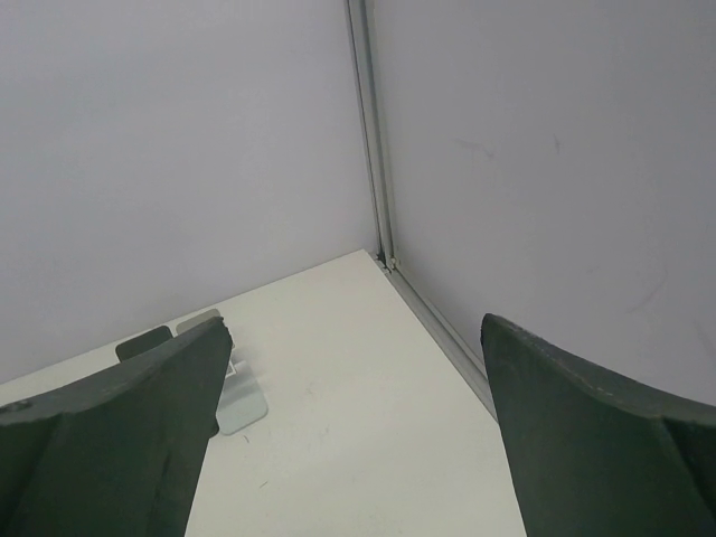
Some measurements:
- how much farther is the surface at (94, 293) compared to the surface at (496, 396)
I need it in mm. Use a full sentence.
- Along the depth axis, the surface at (94, 293) lies beyond the surface at (496, 396) by 545 mm.
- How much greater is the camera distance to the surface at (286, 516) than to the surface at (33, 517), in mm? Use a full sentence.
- In this image, the surface at (286, 516) is behind the surface at (33, 517) by roughly 415 mm.
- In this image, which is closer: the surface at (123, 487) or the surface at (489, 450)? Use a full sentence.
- When the surface at (123, 487) and the surface at (489, 450) are compared by distance to the camera, the closer is the surface at (123, 487).
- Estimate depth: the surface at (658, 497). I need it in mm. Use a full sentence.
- The distance from the camera to the surface at (658, 497) comes out to 63 mm.
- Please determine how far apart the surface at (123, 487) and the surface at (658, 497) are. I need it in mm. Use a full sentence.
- A straight line from the surface at (123, 487) to the surface at (658, 497) would be 92 mm long.
